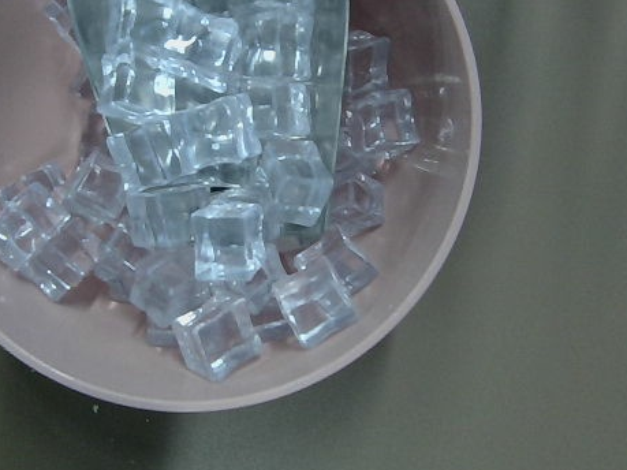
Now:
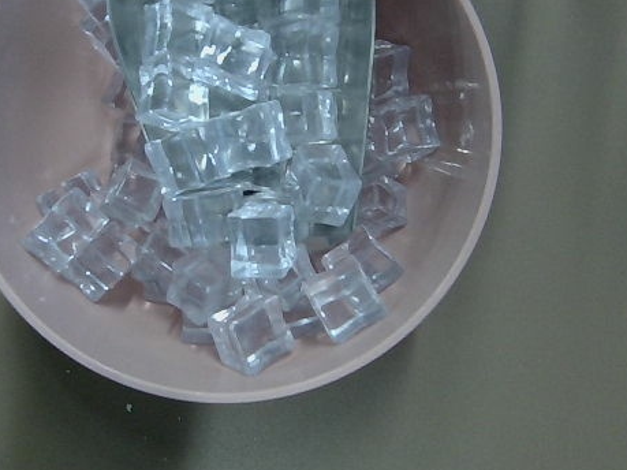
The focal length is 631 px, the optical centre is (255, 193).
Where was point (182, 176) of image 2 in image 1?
[145, 172]
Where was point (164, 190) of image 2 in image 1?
[127, 186]
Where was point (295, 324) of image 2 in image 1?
[265, 327]
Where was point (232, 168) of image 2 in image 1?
[199, 164]
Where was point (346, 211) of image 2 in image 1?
[317, 210]
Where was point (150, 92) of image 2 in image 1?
[113, 82]
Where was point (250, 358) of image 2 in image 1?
[215, 364]
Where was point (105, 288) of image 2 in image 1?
[67, 288]
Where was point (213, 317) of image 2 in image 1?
[178, 320]
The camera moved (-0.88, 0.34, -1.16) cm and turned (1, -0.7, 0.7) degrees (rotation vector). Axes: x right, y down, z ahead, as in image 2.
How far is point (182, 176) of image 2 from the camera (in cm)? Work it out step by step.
Same point in image 1: (145, 172)
Lens distortion: small
With the camera's turn undone = (145, 172) rotated by (-1, 0.7, -0.7) degrees = (153, 184)
Disparity in x = 153 − 182 = -29 px
Pixels from centre = 153 − 255 = -102 px
Depth = (focal length × move right − pixels from centre × move ahead) ÷ disparity = (631 × (-0.88) − (-102) × (-1.16)) ÷ (-29) = (-555.28 − 118.32) ÷ (-29) = -673.6 ÷ (-29) = 23.2 cm
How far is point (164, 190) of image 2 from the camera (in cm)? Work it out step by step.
Same point in image 1: (127, 186)
Lens distortion: small
With the camera's turn undone = (127, 186) rotated by (-1, 0.7, -0.7) degrees = (135, 199)
Disparity in x = 135 − 164 = -29 px
Pixels from centre = 135 − 255 = -120 px
Depth = (focal length × move right − pixels from centre × move ahead) ÷ disparity = (631 × (-0.88) − (-120) × (-1.16)) ÷ (-29) = (-555.28 − 139.2) ÷ (-29) = -694.48 ÷ (-29) = 23.9 cm
